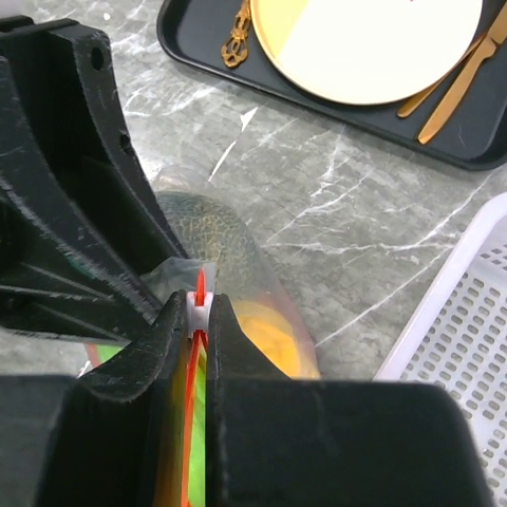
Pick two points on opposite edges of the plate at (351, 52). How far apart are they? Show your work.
Real size: about 17.6 cm
Edge pixels: (266, 52), (463, 52)
Apparent size = 463 - 266 = 197 px
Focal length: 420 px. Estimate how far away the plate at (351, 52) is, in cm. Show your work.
Distance from the camera = focal length * real size / apparent size = 420 * 17.6 / 197 = 37.5 cm
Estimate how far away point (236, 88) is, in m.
0.40
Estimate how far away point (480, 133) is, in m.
0.38
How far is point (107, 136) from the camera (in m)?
0.16
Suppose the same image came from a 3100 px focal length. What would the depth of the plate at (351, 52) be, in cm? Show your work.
Distance from the camera = focal length * real size / apparent size = 3100 * 17.6 / 197 = 277.0 cm
